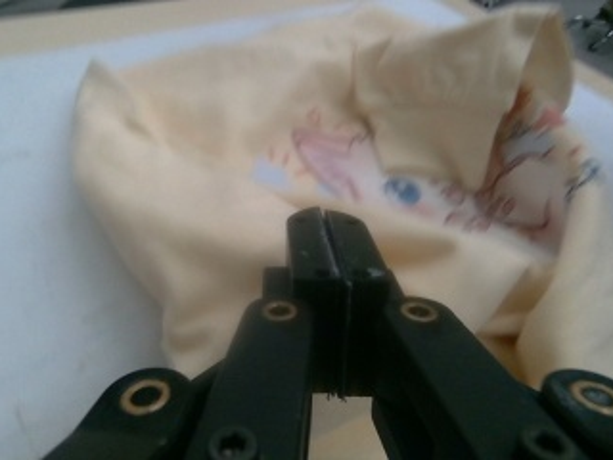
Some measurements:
| measured depth of the surface at <48, 108> | 23 cm. |
| range to the surface at <479, 158> | 25 cm. |
| the surface at <294, 378> range from camera | 6 cm. |
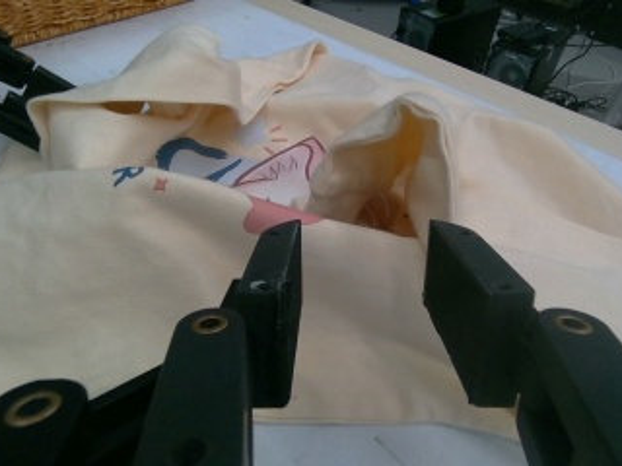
| measured depth of the surface at <395, 49> | 43 cm. |
| range to the surface at <451, 315> | 9 cm. |
| the surface at <222, 255> range from camera | 15 cm. |
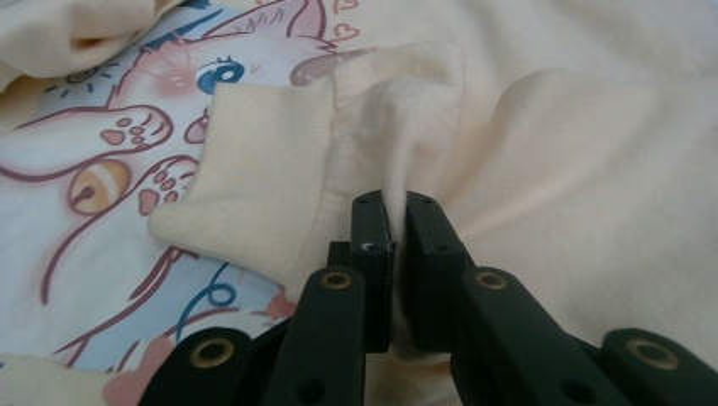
| measured depth of the surface at <156, 61> | 17 cm. |
| range to the surface at <647, 149> | 10 cm. |
| the surface at <686, 207> range from camera | 9 cm. |
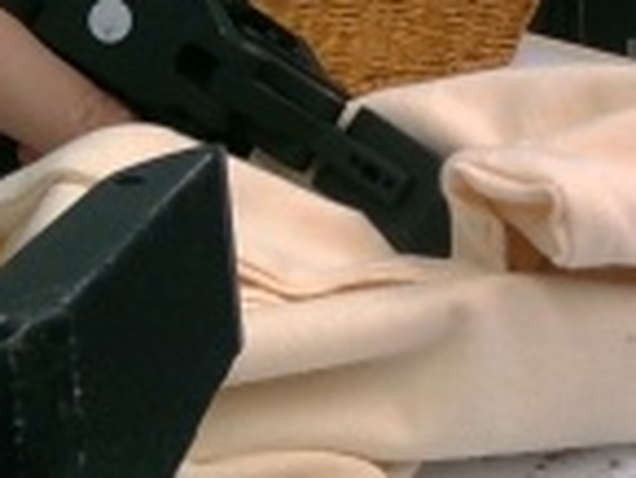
| measured depth of the surface at <370, 278> | 19 cm. |
| range to the surface at <467, 418> | 19 cm. |
| the surface at <313, 221> range from camera | 19 cm. |
